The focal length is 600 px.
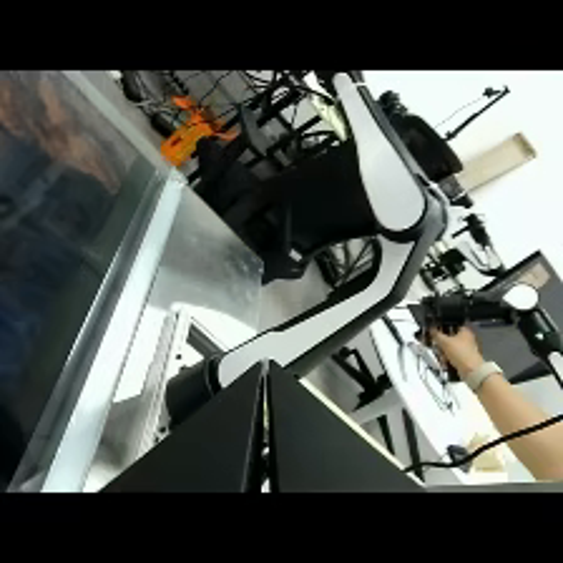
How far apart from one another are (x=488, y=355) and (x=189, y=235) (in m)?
1.042

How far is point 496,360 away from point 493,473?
0.321 metres

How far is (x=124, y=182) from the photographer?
3.224 ft

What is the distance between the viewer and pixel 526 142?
4557 mm

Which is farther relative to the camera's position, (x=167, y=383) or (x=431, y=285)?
(x=431, y=285)

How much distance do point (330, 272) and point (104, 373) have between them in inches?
126.13

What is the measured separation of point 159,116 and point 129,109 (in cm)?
17.2

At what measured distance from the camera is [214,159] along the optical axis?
6.711 feet

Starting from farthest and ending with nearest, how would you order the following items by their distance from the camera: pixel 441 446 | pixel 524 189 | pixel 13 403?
pixel 524 189, pixel 441 446, pixel 13 403

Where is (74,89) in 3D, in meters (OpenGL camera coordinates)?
(-0.312, 0.335, -1.000)

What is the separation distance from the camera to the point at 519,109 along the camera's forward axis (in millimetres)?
4545

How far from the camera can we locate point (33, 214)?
0.766m

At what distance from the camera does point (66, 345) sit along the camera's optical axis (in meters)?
0.705

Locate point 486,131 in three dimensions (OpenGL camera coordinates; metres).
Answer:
(1.734, 1.231, -4.670)

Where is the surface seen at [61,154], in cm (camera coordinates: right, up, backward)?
(-29.2, 19.8, -87.7)

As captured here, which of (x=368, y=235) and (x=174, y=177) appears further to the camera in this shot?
(x=368, y=235)

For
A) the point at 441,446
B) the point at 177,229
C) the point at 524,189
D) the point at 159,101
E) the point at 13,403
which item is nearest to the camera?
the point at 13,403

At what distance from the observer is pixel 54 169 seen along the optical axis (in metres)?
0.845

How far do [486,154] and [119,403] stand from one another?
15.121ft

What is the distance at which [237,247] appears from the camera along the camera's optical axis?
1.210 meters

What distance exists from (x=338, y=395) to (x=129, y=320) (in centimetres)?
231.6

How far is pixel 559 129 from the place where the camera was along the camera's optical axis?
175.84 inches

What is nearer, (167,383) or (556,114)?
(167,383)
